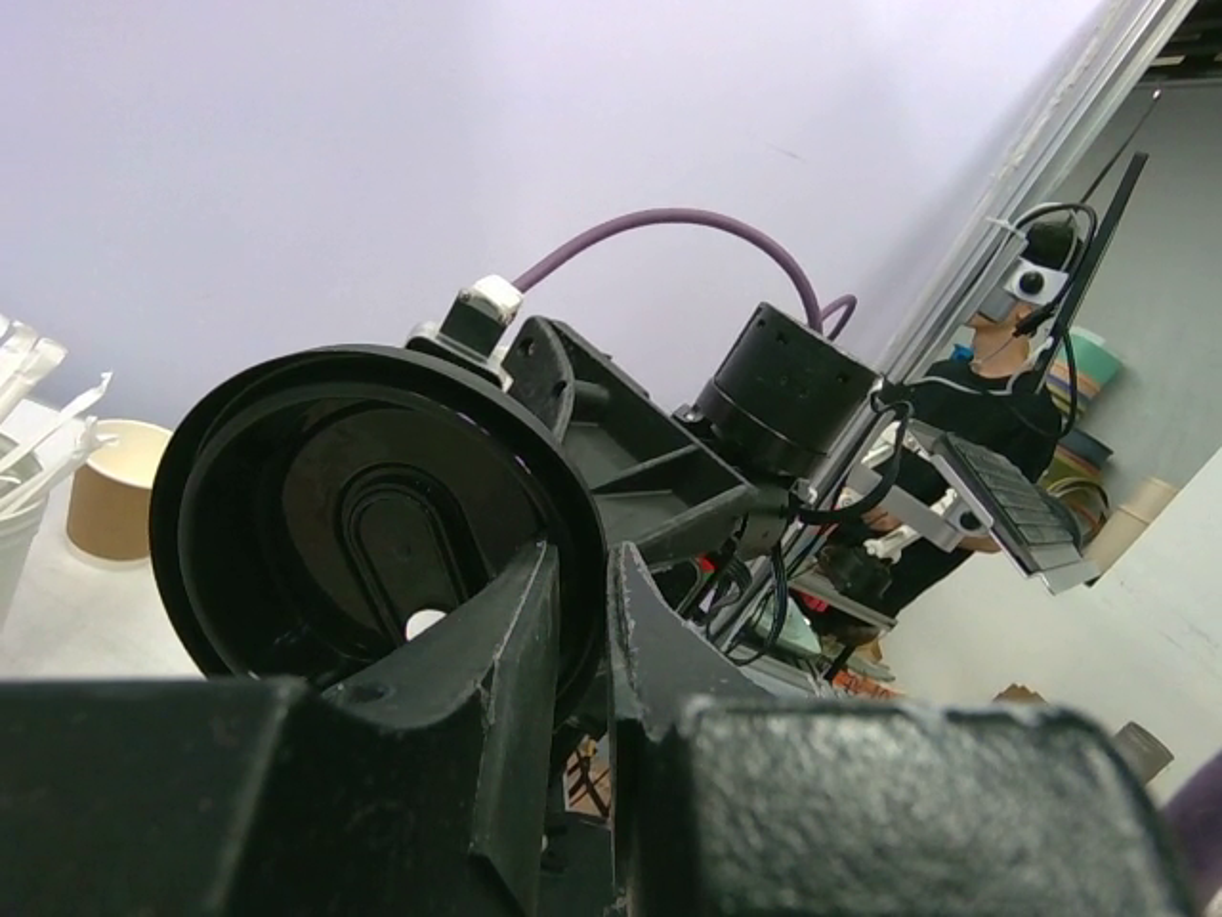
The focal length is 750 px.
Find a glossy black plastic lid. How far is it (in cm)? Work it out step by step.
Position in the image: (350, 488)
Edges: (152, 496), (603, 543)
Size in pixels = sqrt((603 - 152)^2 + (543 - 496)^2) = 453 px
True size: about 8.8 cm
Depth = focal length * true size / size in pixels = 750 * 8.8 / 453 = 14.6 cm
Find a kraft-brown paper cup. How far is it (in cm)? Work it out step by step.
Position in the image: (111, 486)
Edges: (103, 559), (128, 421)
Size in pixels = sqrt((128 - 103)^2 + (559 - 421)^2) = 140 px
True size: about 10.7 cm
Depth = focal length * true size / size in pixels = 750 * 10.7 / 140 = 57.3 cm
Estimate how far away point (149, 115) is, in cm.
64.5
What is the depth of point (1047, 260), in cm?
78.0
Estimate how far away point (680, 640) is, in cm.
9.2
